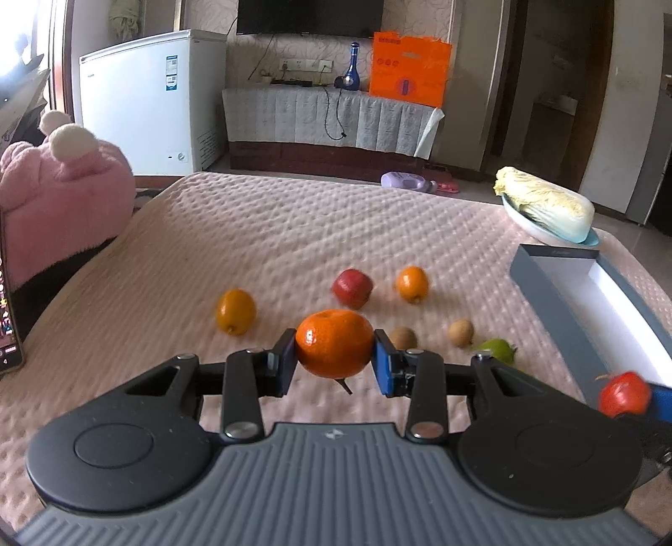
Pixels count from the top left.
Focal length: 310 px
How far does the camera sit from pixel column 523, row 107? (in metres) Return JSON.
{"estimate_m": 2.7}
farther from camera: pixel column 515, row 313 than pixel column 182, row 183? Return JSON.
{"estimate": false}
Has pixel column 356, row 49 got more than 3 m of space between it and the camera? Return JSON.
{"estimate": false}
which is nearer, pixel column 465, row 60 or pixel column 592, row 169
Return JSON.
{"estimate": "pixel column 465, row 60"}
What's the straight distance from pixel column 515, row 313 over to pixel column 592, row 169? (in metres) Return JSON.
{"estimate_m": 2.7}
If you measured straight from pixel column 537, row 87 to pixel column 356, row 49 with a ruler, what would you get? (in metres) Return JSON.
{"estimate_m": 2.5}
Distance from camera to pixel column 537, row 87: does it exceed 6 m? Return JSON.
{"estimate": false}
